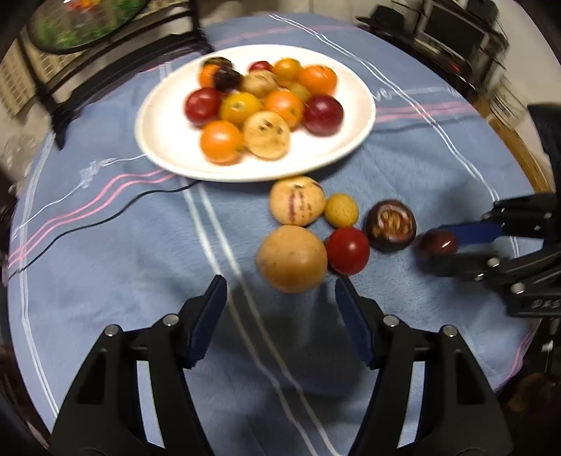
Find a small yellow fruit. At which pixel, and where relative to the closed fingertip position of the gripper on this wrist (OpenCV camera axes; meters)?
(341, 209), offset (0.044, -0.044, 0.017)

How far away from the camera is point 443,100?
0.246m

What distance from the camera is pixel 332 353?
0.121 meters

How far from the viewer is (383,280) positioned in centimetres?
14.3

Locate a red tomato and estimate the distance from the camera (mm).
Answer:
[347,250], 130 mm

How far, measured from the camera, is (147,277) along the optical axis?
13.9cm

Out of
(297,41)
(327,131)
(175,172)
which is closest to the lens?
(175,172)

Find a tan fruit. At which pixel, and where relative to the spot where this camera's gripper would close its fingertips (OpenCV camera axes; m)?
(291, 259), offset (0.007, -0.013, -0.006)

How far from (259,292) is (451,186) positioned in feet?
0.721

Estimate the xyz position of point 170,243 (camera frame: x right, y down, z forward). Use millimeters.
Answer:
(-85, 17, 152)

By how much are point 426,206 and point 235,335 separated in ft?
0.634

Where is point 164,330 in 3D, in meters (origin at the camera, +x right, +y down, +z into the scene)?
(-0.043, 0.040, 0.065)

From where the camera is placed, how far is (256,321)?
0.432 feet

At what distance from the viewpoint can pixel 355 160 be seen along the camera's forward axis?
186 millimetres

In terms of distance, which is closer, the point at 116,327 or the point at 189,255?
the point at 116,327

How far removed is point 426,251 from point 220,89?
0.754 feet

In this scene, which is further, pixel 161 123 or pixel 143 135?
pixel 161 123

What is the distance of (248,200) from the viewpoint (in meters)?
0.171

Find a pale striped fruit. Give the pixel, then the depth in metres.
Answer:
[296,205], 0.139 metres

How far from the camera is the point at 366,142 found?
0.194 metres

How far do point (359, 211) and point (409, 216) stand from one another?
0.135 ft
